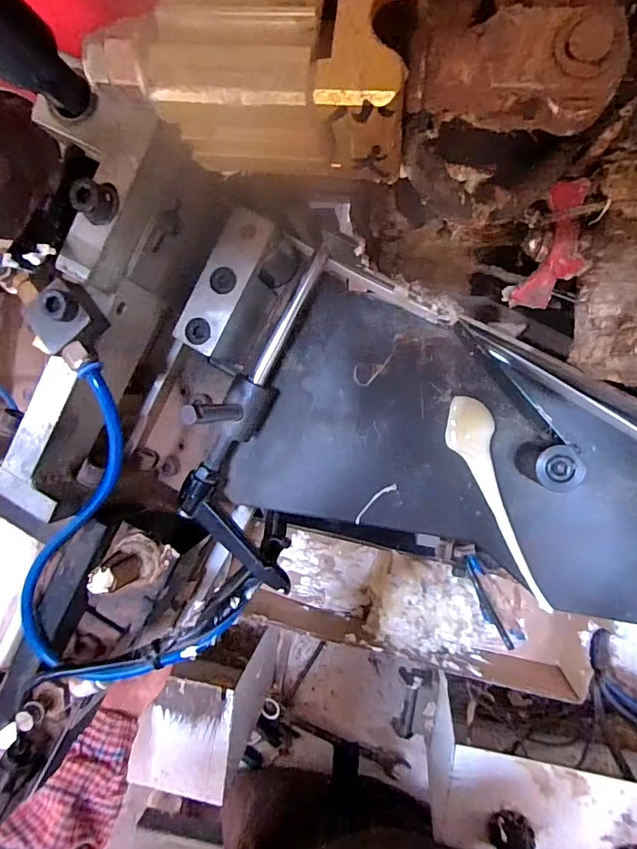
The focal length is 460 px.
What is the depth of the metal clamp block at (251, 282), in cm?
27.6
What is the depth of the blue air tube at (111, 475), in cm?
25.5
